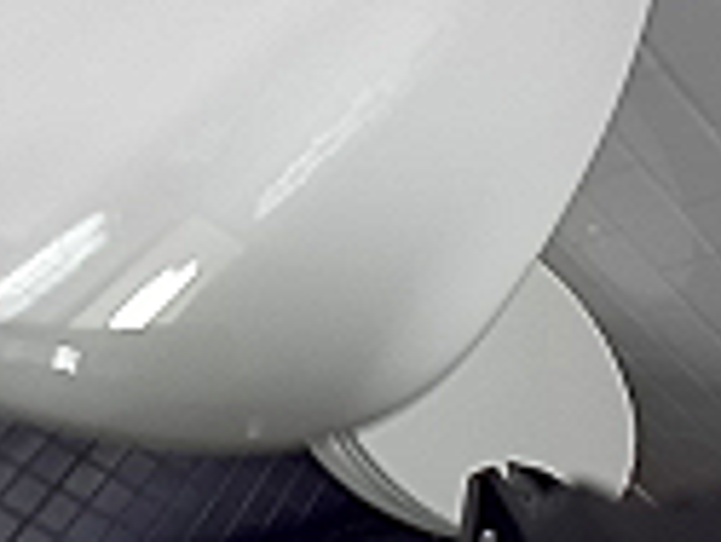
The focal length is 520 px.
A string stretched from the spot at pixel (637,187) to the spot at pixel (602,187) would measure 3.8cm.
The scene depth at the spot at pixel (562,308) is 69.3cm.
Judging by eye, the spot at pixel (654,181) is 54.5cm from the camera.
Relative to the camera, the spot at pixel (291,481) sits at a depth of 81.4cm.
Relative to the camera, the spot at pixel (637,187) sits at a depth of 56.4cm.
The scene depth at the spot at pixel (602,187) is 58.8cm.
Judging by eye, the spot at pixel (608,273) is 68.4cm from the camera.
From where the picture was taken, the spot at pixel (700,354) is about 70.2cm away.
